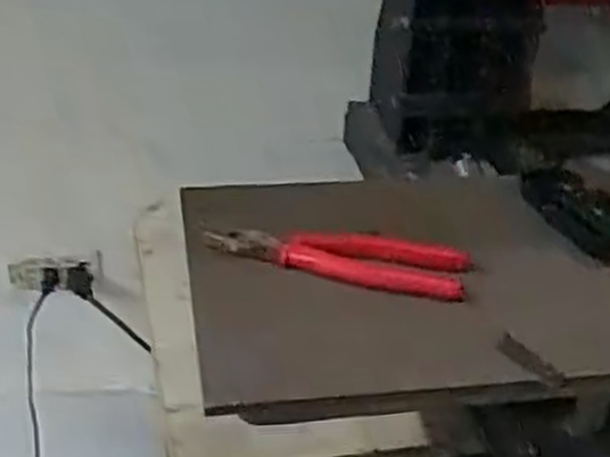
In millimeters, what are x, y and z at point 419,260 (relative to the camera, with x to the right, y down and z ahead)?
(78, 22, 620)

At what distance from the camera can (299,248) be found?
0.628 metres

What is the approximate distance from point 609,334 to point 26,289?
787 mm

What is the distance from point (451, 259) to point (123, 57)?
21.93 inches

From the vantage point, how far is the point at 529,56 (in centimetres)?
102.4

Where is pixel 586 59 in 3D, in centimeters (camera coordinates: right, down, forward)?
(32.9, -19.8, 106.2)

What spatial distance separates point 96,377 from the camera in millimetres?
1265

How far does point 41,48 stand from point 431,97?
0.444 metres

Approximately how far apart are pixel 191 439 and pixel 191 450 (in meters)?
0.011

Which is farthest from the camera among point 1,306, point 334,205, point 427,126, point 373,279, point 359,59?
point 1,306

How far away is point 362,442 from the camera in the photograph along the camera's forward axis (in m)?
0.659

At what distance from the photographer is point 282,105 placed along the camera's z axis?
1112 millimetres

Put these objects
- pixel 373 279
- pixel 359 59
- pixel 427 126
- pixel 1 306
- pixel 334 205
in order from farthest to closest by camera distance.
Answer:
pixel 1 306
pixel 427 126
pixel 359 59
pixel 334 205
pixel 373 279

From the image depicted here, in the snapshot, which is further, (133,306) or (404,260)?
(133,306)

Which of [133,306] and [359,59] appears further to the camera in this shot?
[133,306]

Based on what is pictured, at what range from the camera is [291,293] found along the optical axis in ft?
2.061

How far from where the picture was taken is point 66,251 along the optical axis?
119.2 centimetres

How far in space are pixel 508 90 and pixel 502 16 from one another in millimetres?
166

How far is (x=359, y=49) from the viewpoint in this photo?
956mm

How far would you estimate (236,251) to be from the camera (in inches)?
25.12

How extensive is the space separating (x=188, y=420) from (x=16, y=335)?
23.77 inches

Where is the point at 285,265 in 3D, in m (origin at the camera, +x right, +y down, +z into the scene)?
(-0.014, 0.026, 0.634)
